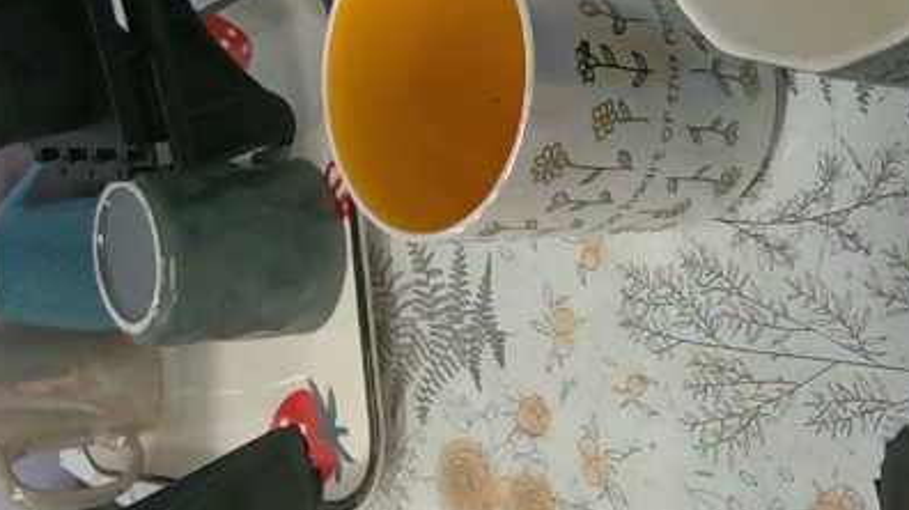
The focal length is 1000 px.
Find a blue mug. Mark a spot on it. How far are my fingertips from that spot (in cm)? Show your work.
Where the fingertips would meet: at (596, 441), depth ≈ 14.9 cm
Blue mug: at (28, 249), depth ≈ 52.7 cm
Ahead = object depth - fingertip depth = 52.7 - 14.9 = 37.8 cm
Right of the fingertips ≈ -30.6 cm
Down from the fingertips ≈ -5.6 cm
Total distance = sqrt(ahead^2 + right^2 + down^2) = sqrt(37.8^2 + (-30.6)^2 + (-5.6)^2) = 49.0 cm
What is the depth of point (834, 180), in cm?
31.6
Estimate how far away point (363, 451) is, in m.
0.489
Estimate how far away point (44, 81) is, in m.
0.360
